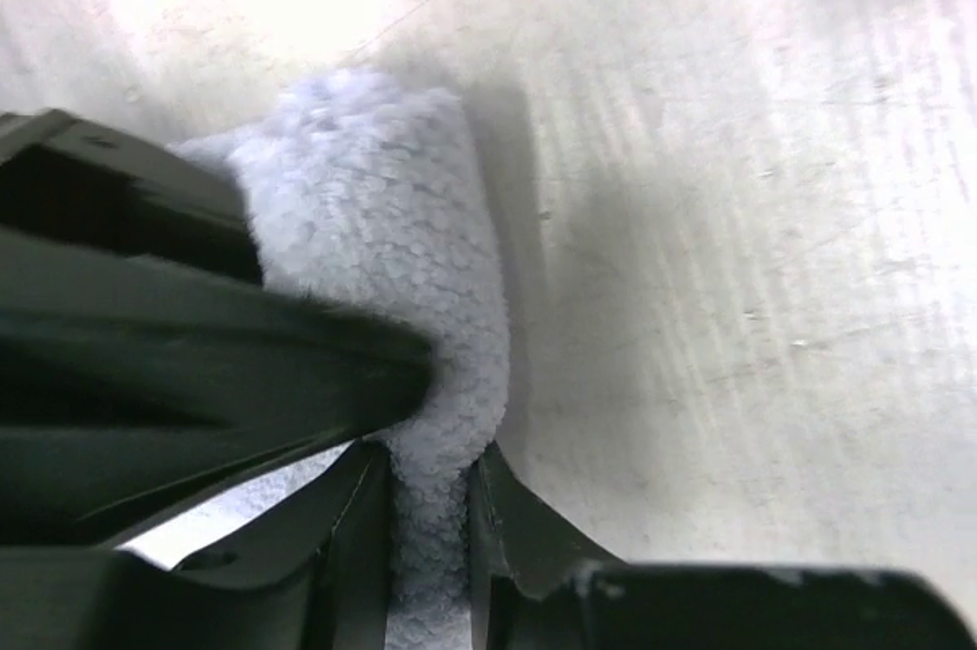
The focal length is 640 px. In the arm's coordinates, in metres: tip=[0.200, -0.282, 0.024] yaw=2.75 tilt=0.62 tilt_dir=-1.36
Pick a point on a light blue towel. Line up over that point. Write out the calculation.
Light blue towel: at (374, 199)
Spot straight below the gripper: (453, 420)
Error right in the image ≈ -0.004 m
Error up in the image ≈ 0.057 m
Image right, in the arm's axes = (cos(yaw), sin(yaw)) = (cos(2.75), sin(2.75)) = (-0.924, 0.382)
Image up, in the arm's axes = (-sin(yaw), cos(yaw)) = (-0.382, -0.924)
Move = error right * image right + error up * image up = -0.004 * (-0.924, 0.382) + 0.057 * (-0.382, -0.924) = (-0.018, -0.054) m
Goal = tip + move = (0.200, -0.282) + (-0.018, -0.054) = (0.182, -0.336) m
Distance to move = sqrt((-0.018)^2 + (-0.054)^2) = 0.057 m
Lined up to begin with (within 0.02 m)? 0.057 >= 0.02, so no
